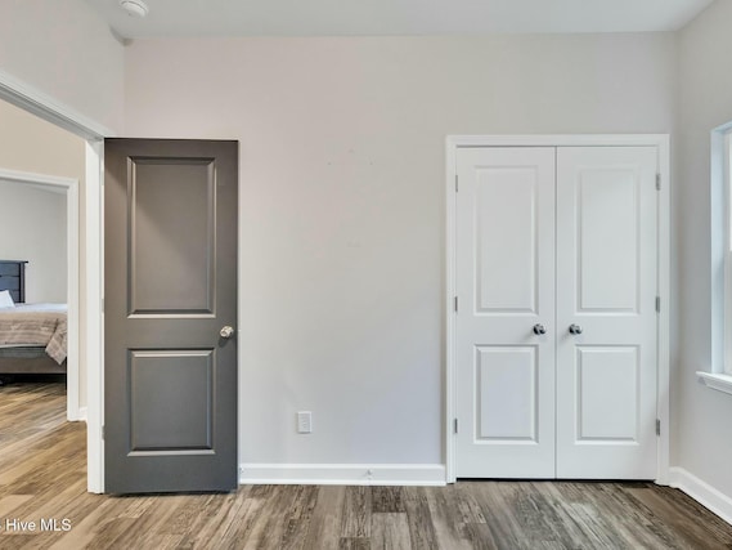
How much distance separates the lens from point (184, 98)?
241cm

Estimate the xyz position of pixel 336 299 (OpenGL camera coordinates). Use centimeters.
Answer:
(-18, -15, -242)

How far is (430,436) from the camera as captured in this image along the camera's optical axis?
239 cm

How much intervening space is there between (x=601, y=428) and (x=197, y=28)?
3332mm

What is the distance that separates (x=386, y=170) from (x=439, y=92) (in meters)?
0.57

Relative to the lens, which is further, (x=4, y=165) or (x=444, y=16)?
(x=4, y=165)

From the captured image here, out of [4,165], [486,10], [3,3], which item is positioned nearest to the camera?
[3,3]

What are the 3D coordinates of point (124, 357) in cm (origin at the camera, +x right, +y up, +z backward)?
(-137, -47, -227)

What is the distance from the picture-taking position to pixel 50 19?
1.89 metres

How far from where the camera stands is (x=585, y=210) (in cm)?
237

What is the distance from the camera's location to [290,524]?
79.0 inches

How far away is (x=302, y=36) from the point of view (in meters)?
2.40

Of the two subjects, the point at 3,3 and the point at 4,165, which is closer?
the point at 3,3

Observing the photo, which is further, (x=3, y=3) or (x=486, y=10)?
(x=486, y=10)

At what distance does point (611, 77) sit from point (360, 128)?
1.52m

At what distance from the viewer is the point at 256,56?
241 cm

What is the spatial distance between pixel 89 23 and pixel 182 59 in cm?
46

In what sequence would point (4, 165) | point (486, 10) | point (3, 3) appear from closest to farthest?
point (3, 3) → point (486, 10) → point (4, 165)

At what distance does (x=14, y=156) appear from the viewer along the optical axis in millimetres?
3305

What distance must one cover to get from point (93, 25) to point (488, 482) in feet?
11.1

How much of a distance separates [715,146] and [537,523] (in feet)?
7.23

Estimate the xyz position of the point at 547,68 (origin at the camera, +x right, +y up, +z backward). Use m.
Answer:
(1.08, 1.23, -2.39)

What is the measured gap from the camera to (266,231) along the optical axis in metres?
2.42
